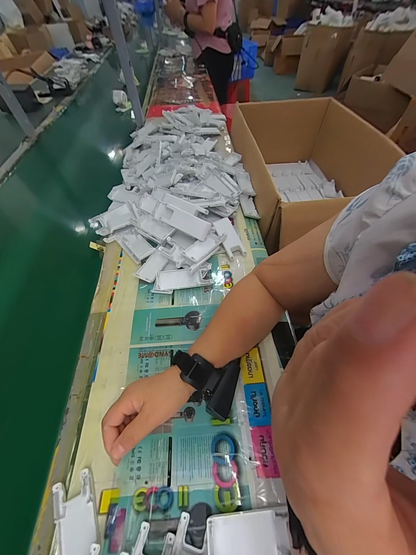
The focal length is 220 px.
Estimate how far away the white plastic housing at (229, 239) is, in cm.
46.7
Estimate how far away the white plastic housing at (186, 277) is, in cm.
42.1
